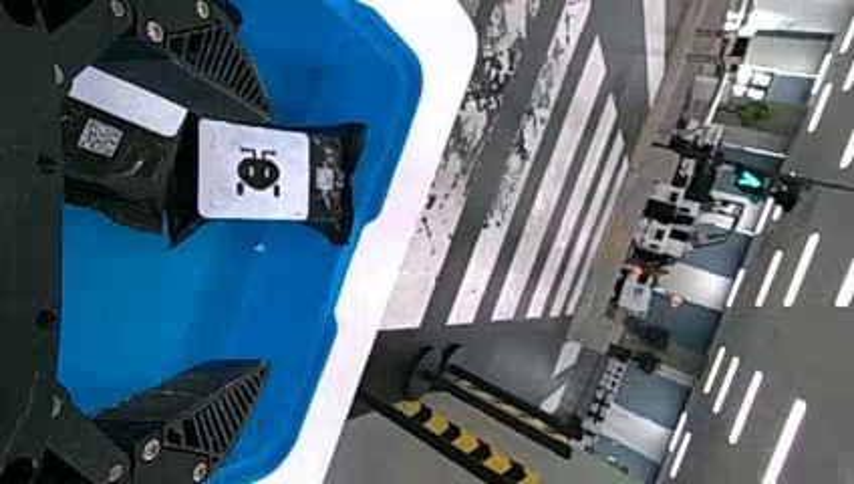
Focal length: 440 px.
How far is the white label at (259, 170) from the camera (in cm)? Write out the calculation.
Real span ≈ 6.3 cm
Edges: (200, 170), (309, 170)
Apparent span = 309 - 200 = 109 px
Distance = focal length · real span / apparent span = 440 · 6.3 / 109 = 25.4 cm
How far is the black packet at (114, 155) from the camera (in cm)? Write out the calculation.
Real span ≈ 4.9 cm
Edges: (96, 211), (126, 121)
Apparent span = √((126 - 96)² + (211 - 121)²) = 95 px
Distance = focal length · real span / apparent span = 440 · 4.9 / 95 = 22.7 cm
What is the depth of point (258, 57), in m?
0.289
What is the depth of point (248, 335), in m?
0.333
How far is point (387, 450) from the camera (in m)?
2.451
